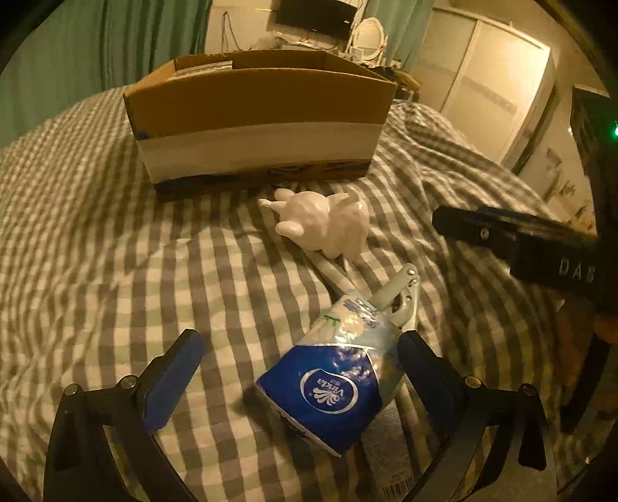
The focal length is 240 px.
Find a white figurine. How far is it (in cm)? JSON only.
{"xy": [325, 224], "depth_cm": 15.9}
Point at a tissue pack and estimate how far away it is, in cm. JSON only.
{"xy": [332, 379], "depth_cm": 9.2}
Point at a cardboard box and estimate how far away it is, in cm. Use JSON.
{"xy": [259, 116], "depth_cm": 14.7}
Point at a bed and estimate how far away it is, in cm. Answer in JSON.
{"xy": [97, 239], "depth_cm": 14.2}
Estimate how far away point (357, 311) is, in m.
0.117
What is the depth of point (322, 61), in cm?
24.7
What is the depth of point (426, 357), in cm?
7.8
